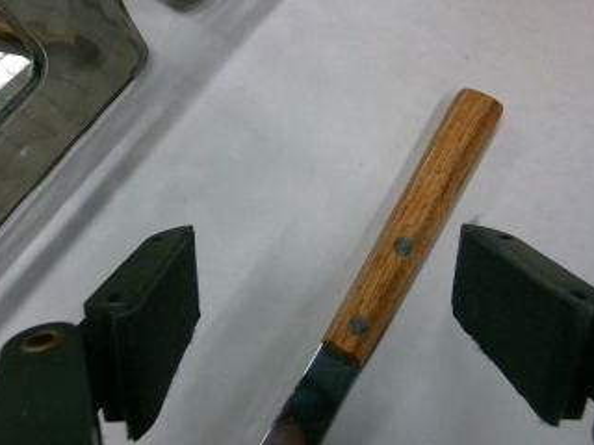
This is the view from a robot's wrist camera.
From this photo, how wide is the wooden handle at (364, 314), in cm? 1.5 cm
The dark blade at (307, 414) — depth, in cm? 11.3 cm
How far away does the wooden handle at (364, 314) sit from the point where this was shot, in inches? 4.6 in
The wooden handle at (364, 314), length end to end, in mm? 96 mm
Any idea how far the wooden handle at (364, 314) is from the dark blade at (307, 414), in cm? 3.2 cm
